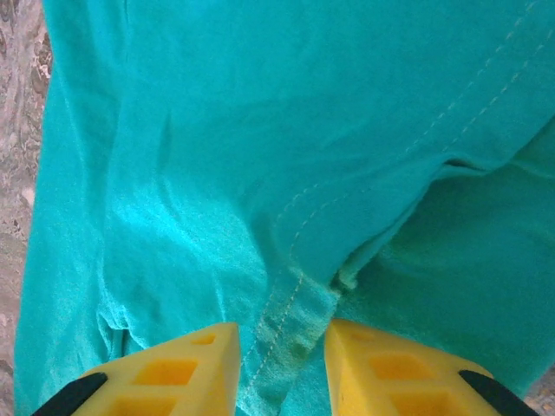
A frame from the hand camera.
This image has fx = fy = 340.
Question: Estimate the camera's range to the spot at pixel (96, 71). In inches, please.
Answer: The depth is 5.9 inches.

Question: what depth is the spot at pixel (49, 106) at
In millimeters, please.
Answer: About 175 millimeters.

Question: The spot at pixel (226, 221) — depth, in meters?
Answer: The spot at pixel (226, 221) sits about 0.108 meters away.

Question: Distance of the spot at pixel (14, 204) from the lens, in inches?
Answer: 8.7 inches or so.

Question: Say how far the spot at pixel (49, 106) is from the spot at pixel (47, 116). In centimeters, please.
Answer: roughly 0.6 centimeters

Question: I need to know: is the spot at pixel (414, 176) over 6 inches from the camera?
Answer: nope

